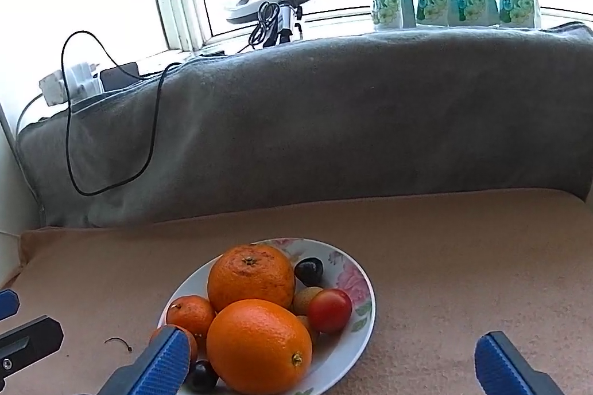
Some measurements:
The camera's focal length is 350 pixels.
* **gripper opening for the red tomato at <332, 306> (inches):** 1.2
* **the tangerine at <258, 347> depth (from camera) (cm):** 19.7
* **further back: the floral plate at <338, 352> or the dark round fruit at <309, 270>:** dark round fruit
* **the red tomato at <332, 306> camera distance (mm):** 247
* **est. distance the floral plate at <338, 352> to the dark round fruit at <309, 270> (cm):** 7.9
